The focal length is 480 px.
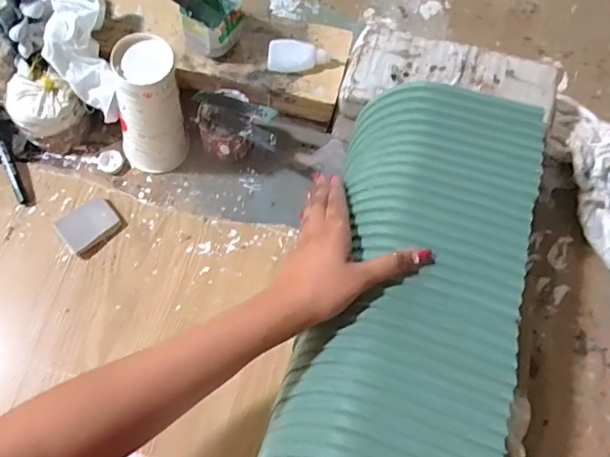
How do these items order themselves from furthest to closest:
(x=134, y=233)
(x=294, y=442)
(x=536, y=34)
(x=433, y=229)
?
(x=536, y=34), (x=134, y=233), (x=433, y=229), (x=294, y=442)

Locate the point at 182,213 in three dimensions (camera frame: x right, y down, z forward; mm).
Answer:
(-154, -19, 588)

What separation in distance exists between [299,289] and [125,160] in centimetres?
33.1

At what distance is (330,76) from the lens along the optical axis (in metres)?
0.592

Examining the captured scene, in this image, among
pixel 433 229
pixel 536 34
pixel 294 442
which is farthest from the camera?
pixel 536 34

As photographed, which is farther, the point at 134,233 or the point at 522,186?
the point at 134,233

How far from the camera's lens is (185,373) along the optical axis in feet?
1.155

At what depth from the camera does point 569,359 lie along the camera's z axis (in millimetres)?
584

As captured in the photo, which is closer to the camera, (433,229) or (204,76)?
(433,229)

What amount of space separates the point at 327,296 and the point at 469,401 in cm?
14.5

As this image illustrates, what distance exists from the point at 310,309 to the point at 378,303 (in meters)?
0.072

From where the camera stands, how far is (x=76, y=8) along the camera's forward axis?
47.3 cm

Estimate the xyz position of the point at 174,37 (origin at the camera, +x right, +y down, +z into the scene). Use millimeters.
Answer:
(-165, -241, 590)

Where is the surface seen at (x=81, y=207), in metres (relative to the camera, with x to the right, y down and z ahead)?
(-0.282, -0.027, 0.573)

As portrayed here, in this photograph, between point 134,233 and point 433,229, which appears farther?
point 134,233

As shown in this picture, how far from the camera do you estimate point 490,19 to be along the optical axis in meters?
0.736

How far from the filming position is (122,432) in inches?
12.86

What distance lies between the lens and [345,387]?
0.427 m

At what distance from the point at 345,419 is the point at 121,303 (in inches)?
11.03

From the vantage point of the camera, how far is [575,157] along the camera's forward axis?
60.9 centimetres

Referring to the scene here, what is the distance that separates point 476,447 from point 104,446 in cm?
28.9

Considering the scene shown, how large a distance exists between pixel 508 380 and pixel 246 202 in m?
0.338

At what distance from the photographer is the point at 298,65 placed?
58.3 centimetres
